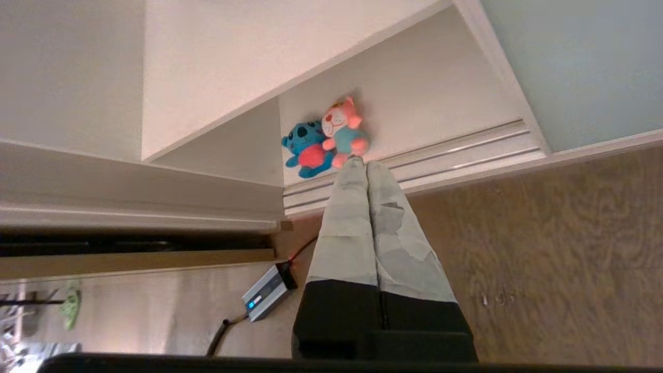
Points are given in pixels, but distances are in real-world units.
The estimated distance from point 586,200 to point 227,273 is 121.6 cm.
Straight-line distance, point 344,114 to point 53,331: 304.9 cm.
The camera sees point 227,273 at a depth of 135.5 cm.
From the viewpoint of this photo, point 53,331 is 254.4 cm away.
